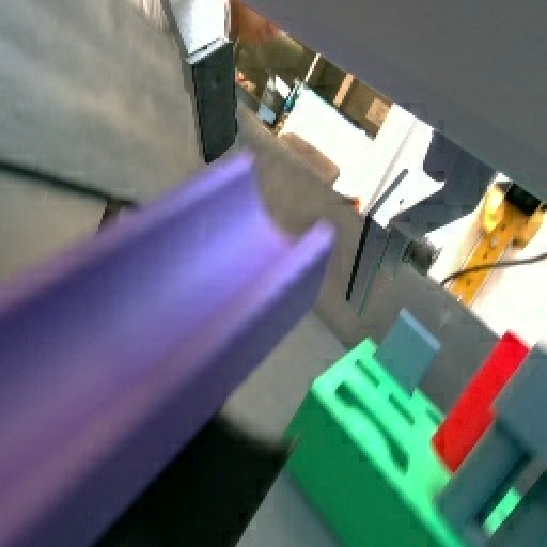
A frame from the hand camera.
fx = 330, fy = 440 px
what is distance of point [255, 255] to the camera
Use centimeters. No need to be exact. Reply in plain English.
The distance between the lens and point [255, 255] is 15 centimeters.

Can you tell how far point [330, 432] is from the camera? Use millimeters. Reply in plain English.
From the lens, point [330, 432] is about 222 millimeters away.

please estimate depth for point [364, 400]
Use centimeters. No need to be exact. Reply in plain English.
From the viewpoint of this photo, point [364, 400] is 27 centimeters away.

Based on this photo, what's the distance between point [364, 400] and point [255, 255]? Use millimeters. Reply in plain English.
The actual distance between point [364, 400] and point [255, 255] is close to 166 millimeters.

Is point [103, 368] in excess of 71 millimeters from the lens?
yes

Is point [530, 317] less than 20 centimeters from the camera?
no

